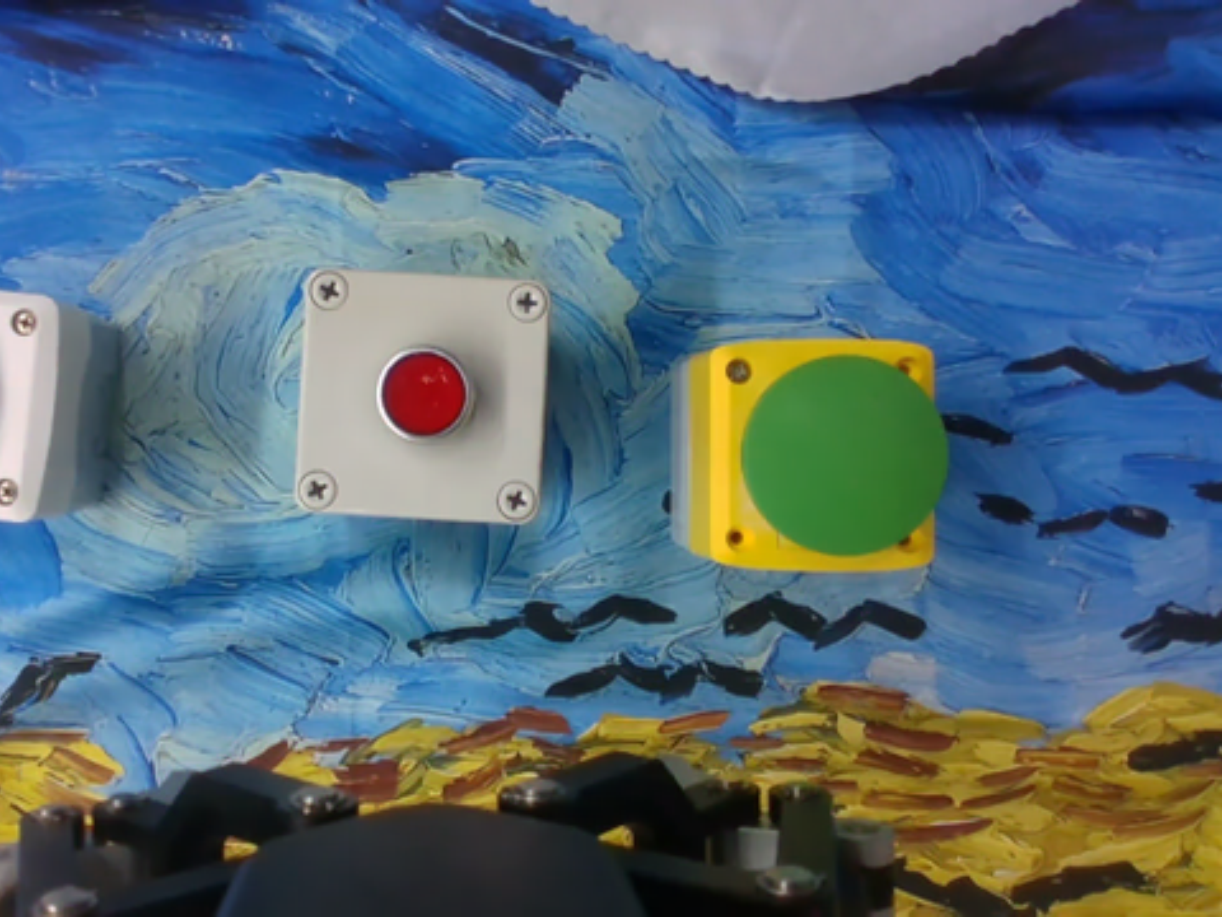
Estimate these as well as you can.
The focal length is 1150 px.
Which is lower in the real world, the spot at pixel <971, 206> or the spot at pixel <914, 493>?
The spot at pixel <971, 206>
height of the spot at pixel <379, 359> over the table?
3.2 inches
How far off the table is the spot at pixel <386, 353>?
3.2 inches
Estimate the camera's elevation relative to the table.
16.5 inches
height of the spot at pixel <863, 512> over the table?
3.3 inches
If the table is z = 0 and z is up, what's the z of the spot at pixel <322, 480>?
3.1 inches
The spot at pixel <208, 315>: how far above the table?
0.0 inches
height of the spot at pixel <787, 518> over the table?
3.2 inches
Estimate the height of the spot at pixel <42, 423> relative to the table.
2.7 inches
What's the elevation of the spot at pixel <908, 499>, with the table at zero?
3.3 inches
